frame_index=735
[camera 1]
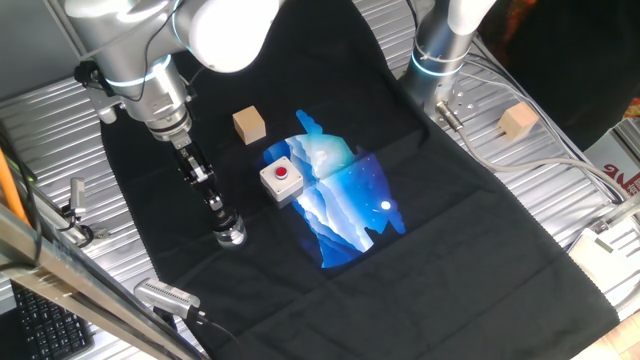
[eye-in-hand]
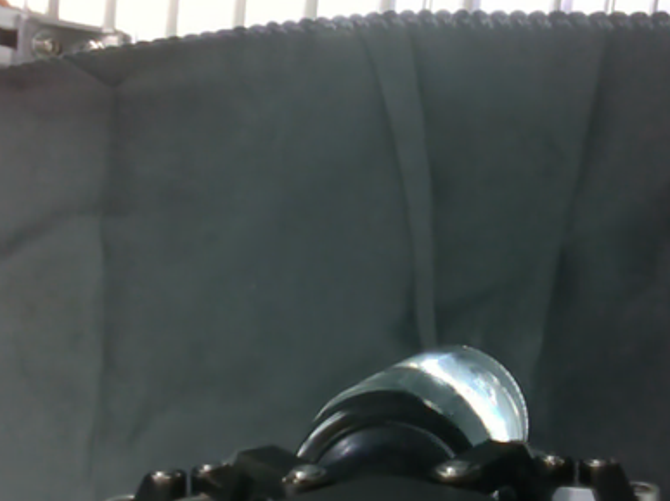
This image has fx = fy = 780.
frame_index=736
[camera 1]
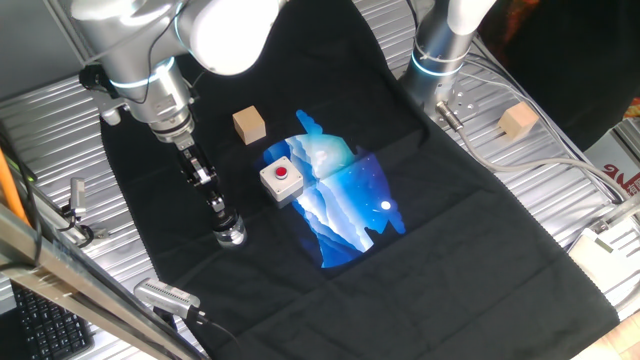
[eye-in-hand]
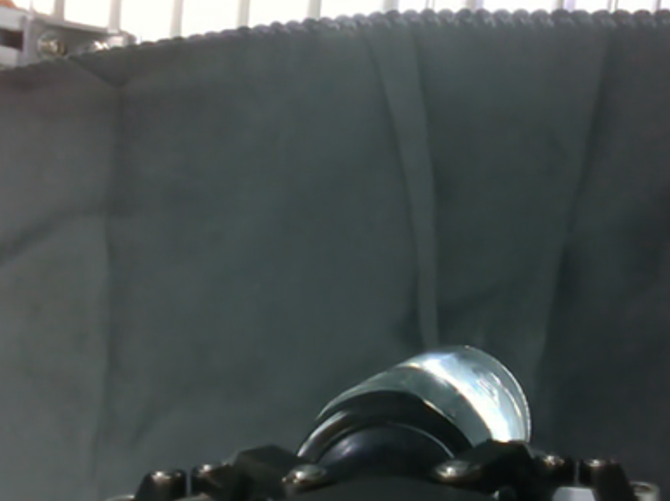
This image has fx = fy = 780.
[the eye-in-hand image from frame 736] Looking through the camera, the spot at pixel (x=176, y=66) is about 402 mm away.
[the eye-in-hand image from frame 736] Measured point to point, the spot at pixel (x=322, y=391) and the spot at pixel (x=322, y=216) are 84 mm apart.
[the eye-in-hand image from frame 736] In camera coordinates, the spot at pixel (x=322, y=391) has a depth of 377 mm.
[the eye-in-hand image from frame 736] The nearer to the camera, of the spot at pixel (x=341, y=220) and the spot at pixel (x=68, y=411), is the spot at pixel (x=341, y=220).
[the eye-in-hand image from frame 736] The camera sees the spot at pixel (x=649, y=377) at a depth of 308 mm.
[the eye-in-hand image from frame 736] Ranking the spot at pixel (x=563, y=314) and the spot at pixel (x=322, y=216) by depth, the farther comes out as the spot at pixel (x=322, y=216).
